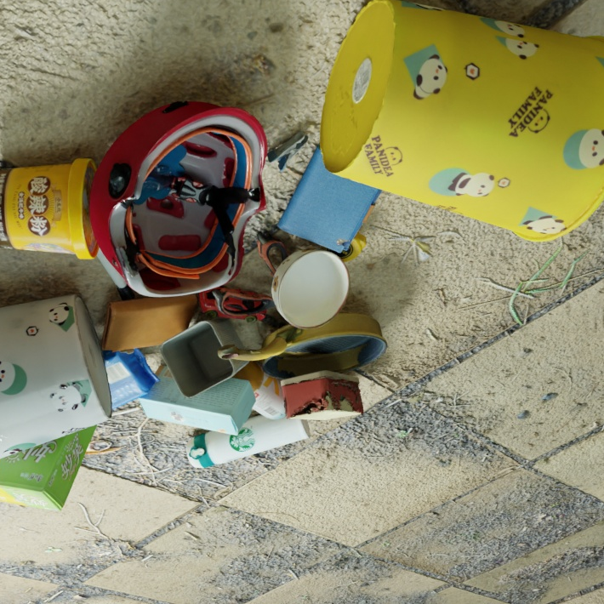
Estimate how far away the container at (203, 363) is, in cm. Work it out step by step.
Edge pixels: (170, 373), (237, 337)
True size parallel to the image plane: about 11.4 cm
Size in the image = sqrt((237 - 170)^2 + (373 - 337)^2) = 76 px
Focal length: about 780 px
Depth = focal length * true size / size in the image = 780 * 11.4 / 76 = 117.0 cm
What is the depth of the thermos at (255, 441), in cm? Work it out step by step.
Edge pixels: (187, 457), (306, 422)
True size parallel to the image plane: about 22.6 cm
Size in the image = sqrt((306 - 187)^2 + (457 - 422)^2) = 124 px
Depth = focal length * true size / size in the image = 780 * 22.6 / 124 = 142.2 cm
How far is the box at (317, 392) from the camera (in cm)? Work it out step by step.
Edge pixels: (284, 402), (360, 390)
True size parallel to the image plane: about 12.8 cm
Size in the image = sqrt((360 - 284)^2 + (402 - 390)^2) = 77 px
Depth = focal length * true size / size in the image = 780 * 12.8 / 77 = 129.7 cm
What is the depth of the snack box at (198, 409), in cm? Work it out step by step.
Edge pixels: (140, 398), (249, 417)
True size parallel to the image plane: about 17.4 cm
Size in the image = sqrt((249 - 140)^2 + (417 - 398)^2) = 111 px
Depth = focal length * true size / size in the image = 780 * 17.4 / 111 = 122.3 cm
